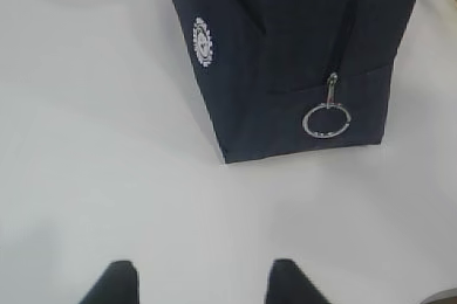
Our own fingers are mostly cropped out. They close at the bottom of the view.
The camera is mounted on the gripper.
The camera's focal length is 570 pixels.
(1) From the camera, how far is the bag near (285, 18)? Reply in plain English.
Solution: Looks like 32.0 centimeters.
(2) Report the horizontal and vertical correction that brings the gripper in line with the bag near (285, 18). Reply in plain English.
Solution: Just 4.8 centimeters to the right and 2.6 centimeters up.
